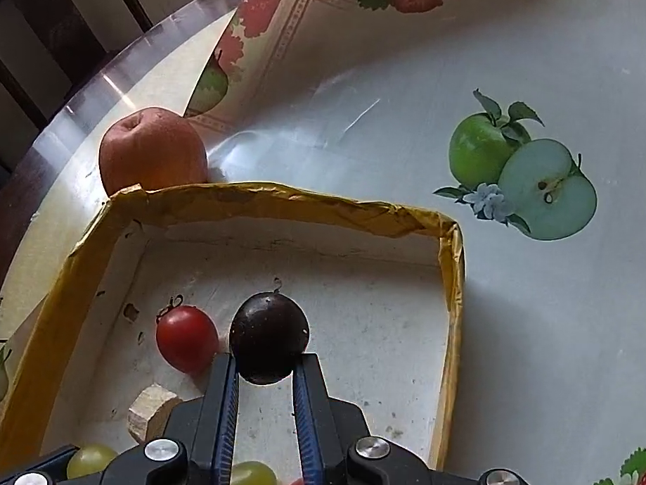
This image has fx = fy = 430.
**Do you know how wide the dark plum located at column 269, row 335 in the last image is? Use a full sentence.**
The physical width of the dark plum located at column 269, row 335 in the last image comes out to 2.4 cm.

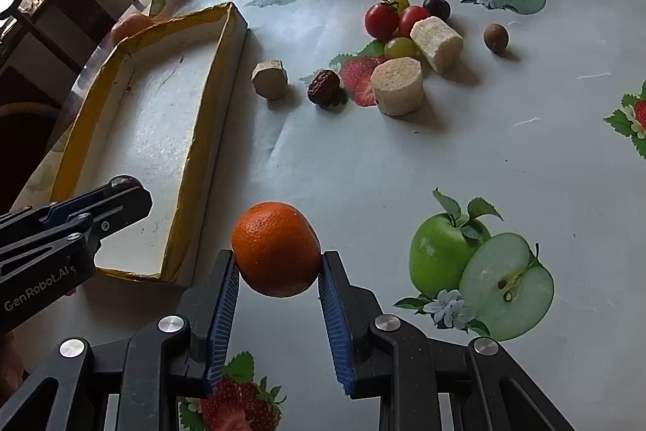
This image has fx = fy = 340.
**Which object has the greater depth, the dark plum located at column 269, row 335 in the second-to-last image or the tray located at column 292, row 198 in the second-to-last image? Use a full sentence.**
Out of the dark plum located at column 269, row 335 in the second-to-last image and the tray located at column 292, row 198 in the second-to-last image, the one further from the camera is the tray.

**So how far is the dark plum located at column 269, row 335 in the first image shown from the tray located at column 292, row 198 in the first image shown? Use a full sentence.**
The distance separating the dark plum located at column 269, row 335 in the first image shown and the tray located at column 292, row 198 in the first image shown is roughly 9.8 cm.

